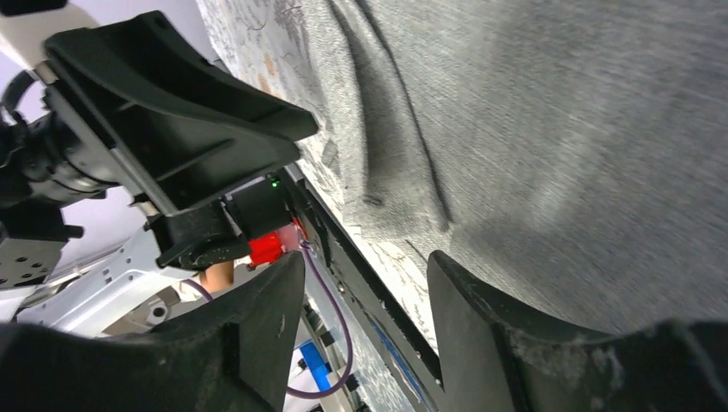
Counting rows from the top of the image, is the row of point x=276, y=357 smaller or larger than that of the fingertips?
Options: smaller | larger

larger

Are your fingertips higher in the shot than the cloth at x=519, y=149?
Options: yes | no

no

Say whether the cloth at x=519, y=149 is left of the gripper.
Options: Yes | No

No

